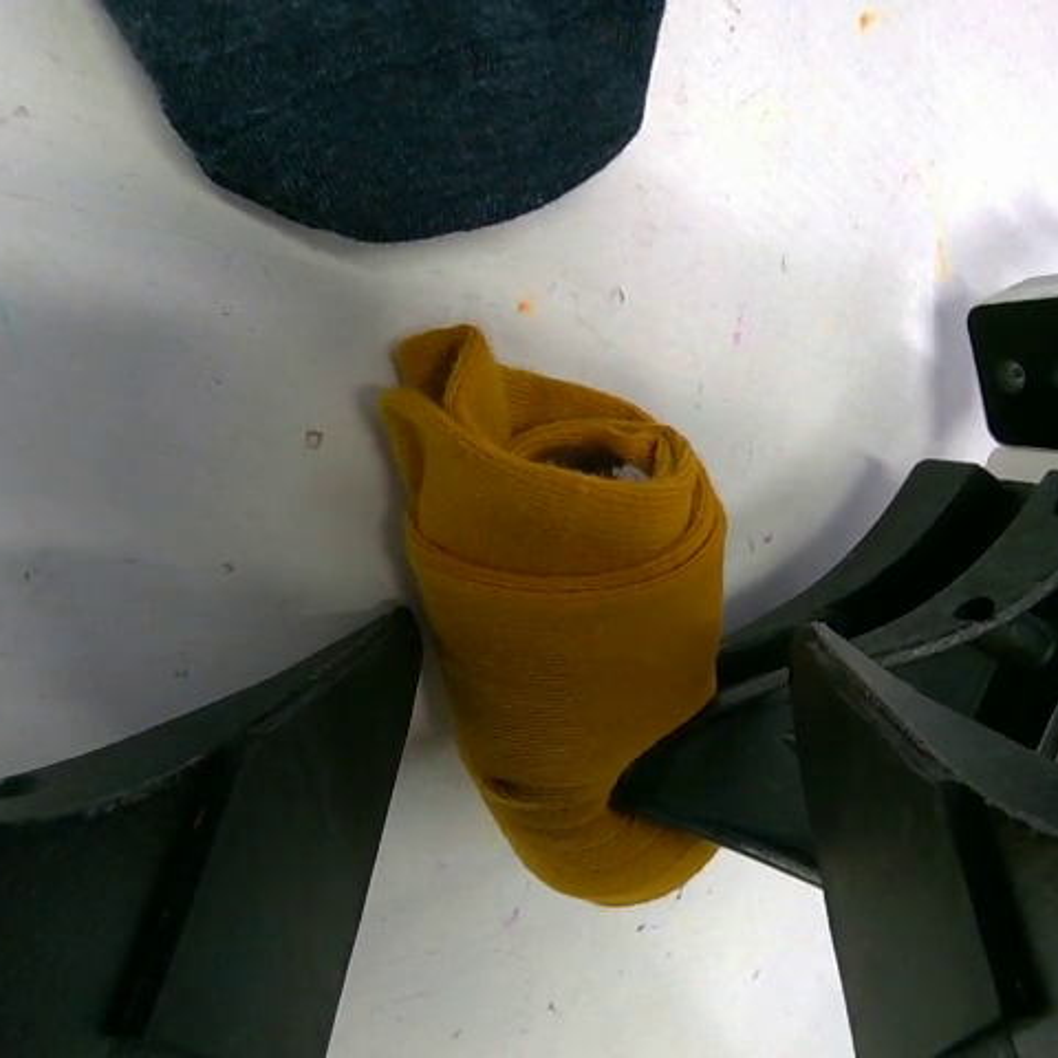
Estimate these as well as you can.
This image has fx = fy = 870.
(1) With pixel x growing to the right, is the x of the mustard sock at pixel [569, 574] minus the x of the navy blue knitted sock at pixel [373, 120] positive or negative?
Solution: positive
(2) If the mustard sock at pixel [569, 574] is struck on the side facing away from the navy blue knitted sock at pixel [373, 120], which way does it get knocked from the camera's view, right or left?
Solution: left
